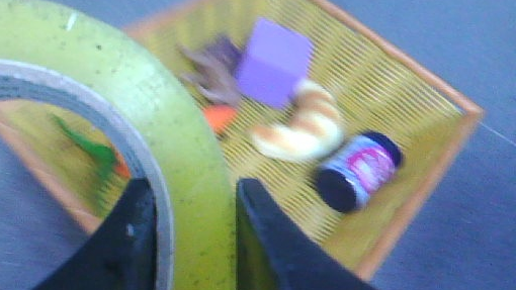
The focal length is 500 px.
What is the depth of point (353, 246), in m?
0.421
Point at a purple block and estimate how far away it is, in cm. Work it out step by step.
Position in the image: (276, 57)
Endpoints: (259, 100), (289, 29)
Span in the image = √((289 - 259)² + (100 - 29)²) = 77 px
Physical span ≈ 8.1 cm
Depth = focal length · physical span / span in the image = 500 · 8.1 / 77 = 52.6 cm
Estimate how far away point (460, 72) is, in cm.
64.4
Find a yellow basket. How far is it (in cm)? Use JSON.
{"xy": [384, 92], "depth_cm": 53.8}
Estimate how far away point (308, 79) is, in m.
0.576
